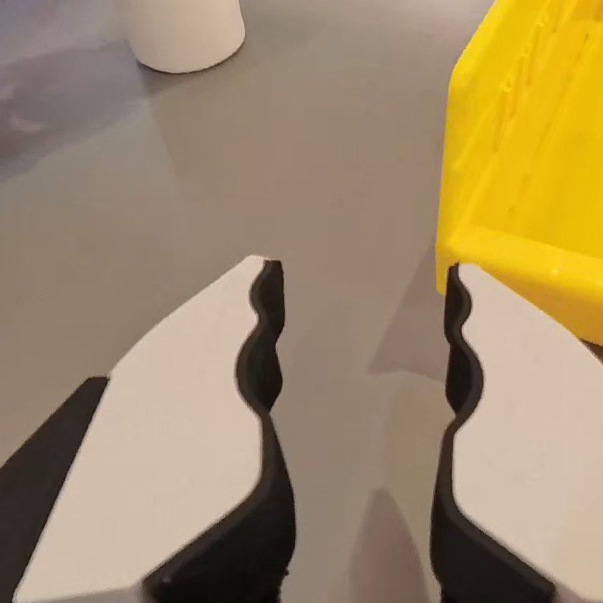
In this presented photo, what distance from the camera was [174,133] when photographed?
332 mm

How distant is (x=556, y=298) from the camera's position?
0.579 feet

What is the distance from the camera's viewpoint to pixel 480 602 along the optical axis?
0.069m

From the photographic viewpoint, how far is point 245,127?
1.072 feet

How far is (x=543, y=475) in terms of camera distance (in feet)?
0.236

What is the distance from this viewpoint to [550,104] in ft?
0.888
